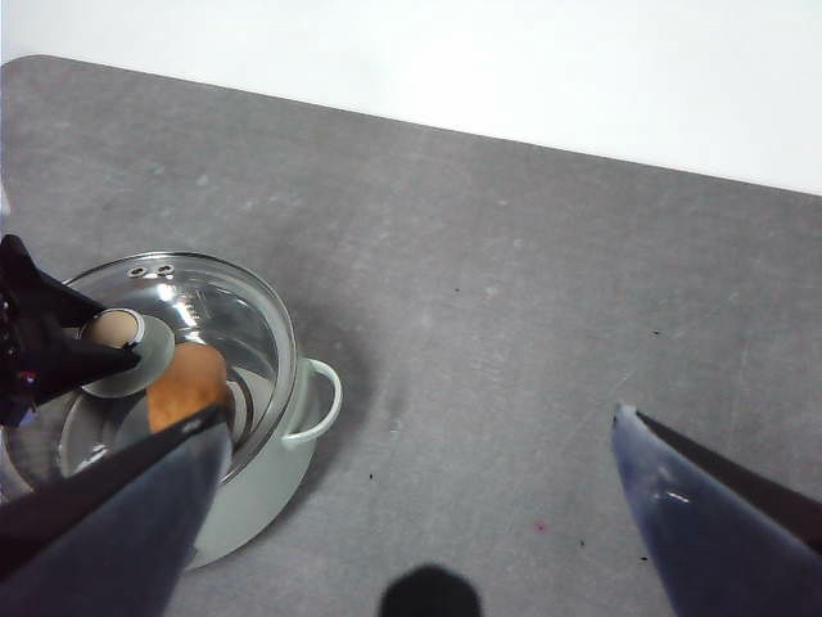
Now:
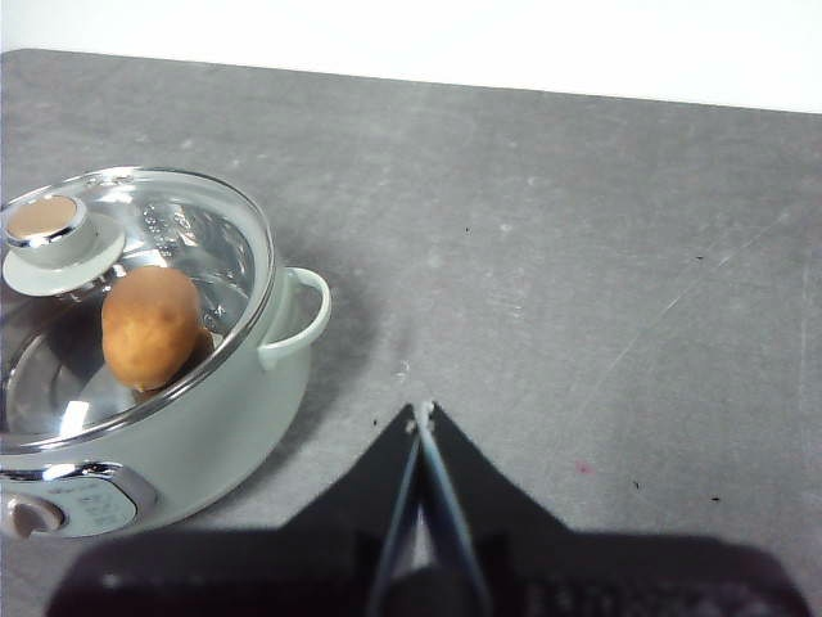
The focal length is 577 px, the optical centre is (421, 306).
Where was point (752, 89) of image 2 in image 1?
[722, 161]
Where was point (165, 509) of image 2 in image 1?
[202, 560]
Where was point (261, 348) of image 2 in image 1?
[285, 438]
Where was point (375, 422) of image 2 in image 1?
[371, 475]
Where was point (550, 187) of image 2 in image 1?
[533, 250]
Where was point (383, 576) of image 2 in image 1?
on the gripper
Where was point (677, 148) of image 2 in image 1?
[649, 217]
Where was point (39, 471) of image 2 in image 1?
hidden
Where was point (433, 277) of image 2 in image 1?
[425, 337]
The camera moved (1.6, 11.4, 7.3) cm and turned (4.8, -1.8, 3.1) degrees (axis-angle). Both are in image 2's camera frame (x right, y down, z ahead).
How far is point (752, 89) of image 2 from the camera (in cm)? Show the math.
Match in image 1: (722, 161)
Lens distortion: small
Without the rotation = (722, 161) rotated by (-4.8, 1.8, -3.1) degrees = (733, 193)
Shift in y = 193 - 89 = 104 px
Pixels from centre = 193 - 306 = -113 px
Depth = (focal length × move down - pixels from centre × move ahead) / shift = (577 × 11.4 - (-113) × 7.3) / 104 = (6577.8 - (-824.9)) / 104 = 7402.7 / 104 = 71.2 cm
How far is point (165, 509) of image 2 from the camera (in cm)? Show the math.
Match in image 1: (202, 560)
Lens distortion: small
Without the rotation = (202, 560) rotated by (-4.8, 1.8, -3.1) degrees = (229, 628)
Shift in y = 628 - 509 = 119 px
Pixels from centre = 628 - 306 = 322 px
Depth = (focal length × move down - pixels from centre × move ahead) / shift = (577 × 11.4 - 322 × 7.3) / 119 = (6577.8 - 2350.6) / 119 = 4227.2 / 119 = 35.5 cm
